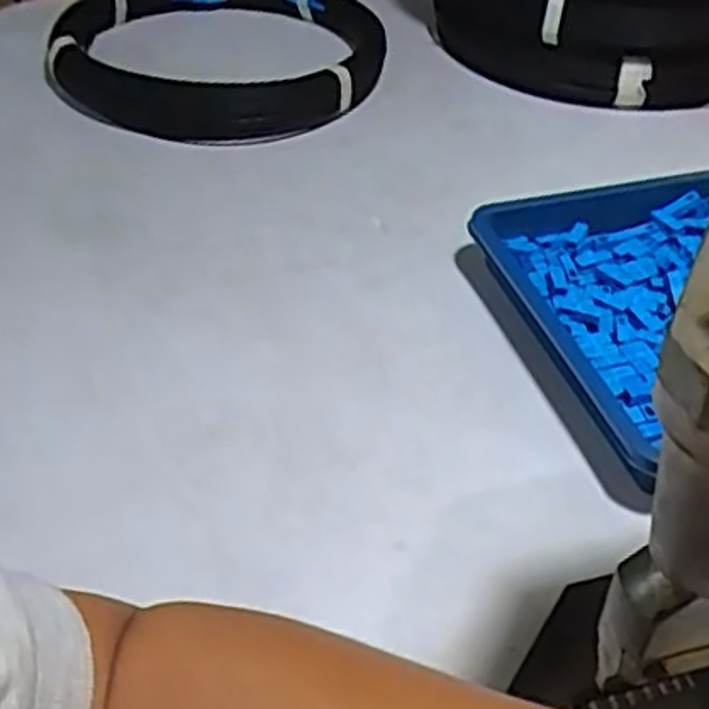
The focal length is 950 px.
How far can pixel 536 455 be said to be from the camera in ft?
1.68

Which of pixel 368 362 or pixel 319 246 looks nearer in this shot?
pixel 368 362

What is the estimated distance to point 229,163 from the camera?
70.6 centimetres

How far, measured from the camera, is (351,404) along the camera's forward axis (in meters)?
0.53

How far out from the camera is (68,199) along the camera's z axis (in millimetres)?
652

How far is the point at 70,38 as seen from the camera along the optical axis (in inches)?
29.58

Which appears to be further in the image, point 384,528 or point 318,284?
point 318,284

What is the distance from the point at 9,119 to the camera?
0.72 metres

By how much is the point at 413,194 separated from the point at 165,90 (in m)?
0.20

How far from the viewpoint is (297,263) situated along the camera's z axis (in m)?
0.61

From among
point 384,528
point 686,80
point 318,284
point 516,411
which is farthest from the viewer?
point 686,80

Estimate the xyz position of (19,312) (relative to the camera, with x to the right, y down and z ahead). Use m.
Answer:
(-0.197, -0.024, 0.567)

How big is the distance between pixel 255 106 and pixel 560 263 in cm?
26.4

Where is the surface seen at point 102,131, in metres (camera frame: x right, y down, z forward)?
(-0.195, -0.173, 0.745)

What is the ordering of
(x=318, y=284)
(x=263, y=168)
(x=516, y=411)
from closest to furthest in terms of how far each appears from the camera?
(x=516, y=411) → (x=318, y=284) → (x=263, y=168)

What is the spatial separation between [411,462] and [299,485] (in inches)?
2.42

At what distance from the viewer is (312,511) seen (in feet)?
1.54

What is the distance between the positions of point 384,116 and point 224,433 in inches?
14.95

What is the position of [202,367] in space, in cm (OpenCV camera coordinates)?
(-8.6, 0.7, 54.0)

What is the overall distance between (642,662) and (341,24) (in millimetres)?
704

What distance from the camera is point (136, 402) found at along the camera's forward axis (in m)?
0.51

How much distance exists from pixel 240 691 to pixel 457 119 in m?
0.62

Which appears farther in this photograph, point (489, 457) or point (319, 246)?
point (319, 246)
